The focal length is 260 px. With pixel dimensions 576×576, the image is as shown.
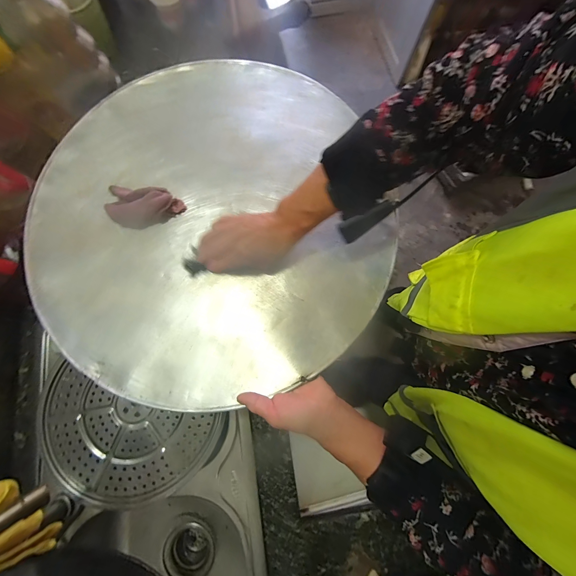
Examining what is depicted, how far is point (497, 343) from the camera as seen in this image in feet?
0.744

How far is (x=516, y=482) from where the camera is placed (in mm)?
190

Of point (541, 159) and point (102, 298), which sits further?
point (102, 298)

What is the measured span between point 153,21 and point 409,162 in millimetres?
905

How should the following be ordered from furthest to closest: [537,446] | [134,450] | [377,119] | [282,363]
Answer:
[134,450] → [282,363] → [377,119] → [537,446]

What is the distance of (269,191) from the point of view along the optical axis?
0.430 metres

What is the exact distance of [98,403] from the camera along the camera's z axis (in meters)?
0.484

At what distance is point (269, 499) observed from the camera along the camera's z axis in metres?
0.454

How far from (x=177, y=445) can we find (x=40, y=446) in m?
0.247

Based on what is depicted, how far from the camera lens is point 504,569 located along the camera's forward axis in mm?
225

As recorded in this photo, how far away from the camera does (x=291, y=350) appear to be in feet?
1.216

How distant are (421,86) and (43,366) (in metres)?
0.725

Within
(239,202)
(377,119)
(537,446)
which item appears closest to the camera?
(537,446)

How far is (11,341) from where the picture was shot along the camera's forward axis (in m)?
0.507

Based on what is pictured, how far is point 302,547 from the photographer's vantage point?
440mm

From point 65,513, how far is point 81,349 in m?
0.321

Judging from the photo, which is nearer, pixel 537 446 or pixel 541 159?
pixel 537 446

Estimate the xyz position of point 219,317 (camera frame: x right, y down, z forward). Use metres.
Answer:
(-0.100, 0.043, 0.384)

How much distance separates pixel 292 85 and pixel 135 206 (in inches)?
13.52

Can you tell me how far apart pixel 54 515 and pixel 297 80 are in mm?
852

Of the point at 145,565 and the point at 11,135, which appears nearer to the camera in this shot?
the point at 11,135

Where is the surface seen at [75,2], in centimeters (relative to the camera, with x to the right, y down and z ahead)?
(-47.9, -64.2, 58.0)

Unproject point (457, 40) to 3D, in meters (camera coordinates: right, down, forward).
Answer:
(1.264, -1.843, 1.966)
